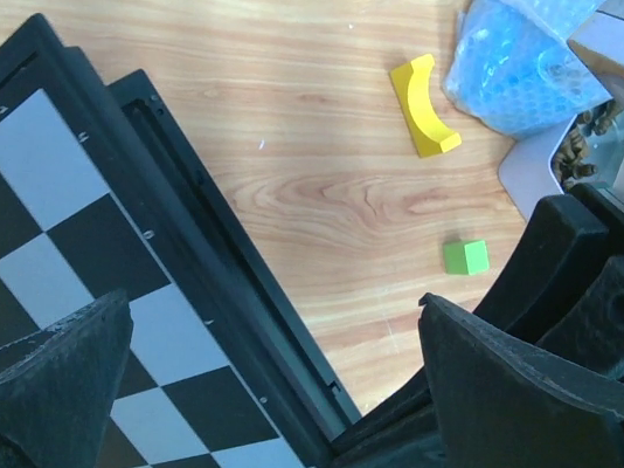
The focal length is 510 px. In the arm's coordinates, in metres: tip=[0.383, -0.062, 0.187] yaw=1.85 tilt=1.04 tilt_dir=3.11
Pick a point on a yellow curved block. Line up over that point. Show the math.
Yellow curved block: at (436, 139)
Going straight down, the gripper lands at: (248, 300)
Offset right in the image ≈ 0.225 m
Offset up in the image ≈ 0.121 m
Image right, in the arm's axes = (cos(yaw), sin(yaw)) = (cos(1.85), sin(1.85)) = (-0.276, 0.961)
Image up, in the arm's axes = (-sin(yaw), cos(yaw)) = (-0.961, -0.276)
Move = offset right · image right + offset up · image up = 0.225 · (-0.276, 0.961) + 0.121 · (-0.961, -0.276) = (-0.178, 0.183) m
New position = tip + move = (0.383, -0.062) + (-0.178, 0.183) = (0.205, 0.121) m
Length of the move = √((-0.178)² + 0.183²) = 0.255 m
Lined up before the move (within 0.02 m)? 0.255 ≥ 0.02, so no
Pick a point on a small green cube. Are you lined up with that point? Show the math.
Small green cube: at (468, 259)
Going straight down, the gripper lands at: (248, 300)
Offset right in the image ≈ 0.259 m
Offset up in the image ≈ 0.027 m
Image right, in the arm's axes = (cos(yaw), sin(yaw)) = (cos(1.85), sin(1.85)) = (-0.276, 0.961)
Image up, in the arm's axes = (-sin(yaw), cos(yaw)) = (-0.961, -0.276)
Move = offset right · image right + offset up · image up = 0.259 · (-0.276, 0.961) + 0.027 · (-0.961, -0.276) = (-0.097, 0.241) m
New position = tip + move = (0.383, -0.062) + (-0.097, 0.241) = (0.286, 0.179) m
Length of the move = √((-0.097)² + 0.241²) = 0.260 m
Lined up (within 0.02 m)? 0.260 ≥ 0.02, so no
